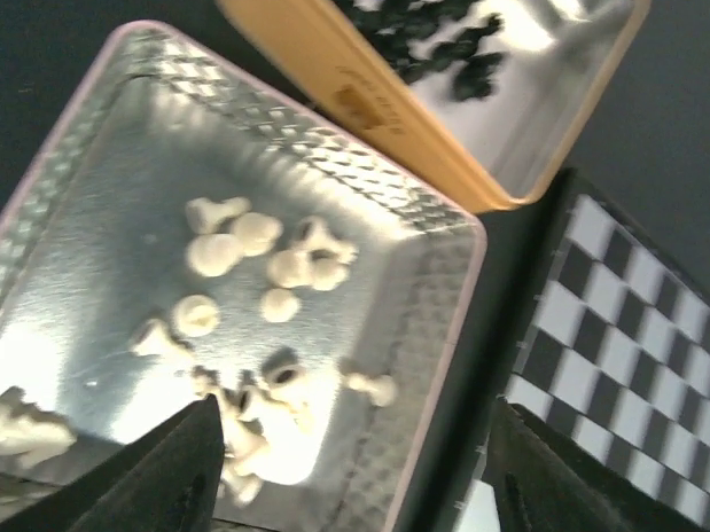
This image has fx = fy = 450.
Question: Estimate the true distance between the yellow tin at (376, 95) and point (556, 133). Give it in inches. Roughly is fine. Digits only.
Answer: 4

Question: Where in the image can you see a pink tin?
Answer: (445, 290)

